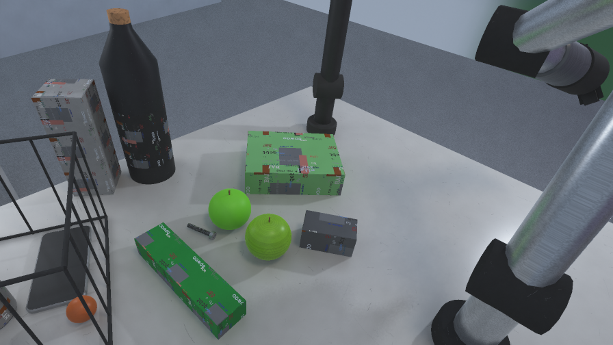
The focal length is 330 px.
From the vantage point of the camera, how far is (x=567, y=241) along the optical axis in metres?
0.319

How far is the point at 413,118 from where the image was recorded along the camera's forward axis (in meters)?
2.785

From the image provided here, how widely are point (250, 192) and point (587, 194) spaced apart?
0.520m

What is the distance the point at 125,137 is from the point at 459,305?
2.028ft

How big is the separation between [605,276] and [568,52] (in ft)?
1.398

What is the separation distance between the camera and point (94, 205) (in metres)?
0.502

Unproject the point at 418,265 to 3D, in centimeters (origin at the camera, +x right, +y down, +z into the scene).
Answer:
(19.5, 16.2, 57.7)

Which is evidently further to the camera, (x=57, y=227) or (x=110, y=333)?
(x=57, y=227)

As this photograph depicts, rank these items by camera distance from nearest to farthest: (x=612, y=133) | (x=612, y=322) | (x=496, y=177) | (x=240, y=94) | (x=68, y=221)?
1. (x=612, y=133)
2. (x=68, y=221)
3. (x=612, y=322)
4. (x=496, y=177)
5. (x=240, y=94)

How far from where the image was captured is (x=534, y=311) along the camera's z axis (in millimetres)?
348

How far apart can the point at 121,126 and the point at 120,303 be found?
0.976 ft

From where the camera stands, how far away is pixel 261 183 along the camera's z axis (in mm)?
657

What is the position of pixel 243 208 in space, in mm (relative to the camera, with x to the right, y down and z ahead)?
(-108, 61, 561)

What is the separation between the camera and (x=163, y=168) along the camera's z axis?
0.656m

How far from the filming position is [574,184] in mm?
306

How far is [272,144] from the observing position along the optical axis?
72.1 cm

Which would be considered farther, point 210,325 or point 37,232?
point 37,232
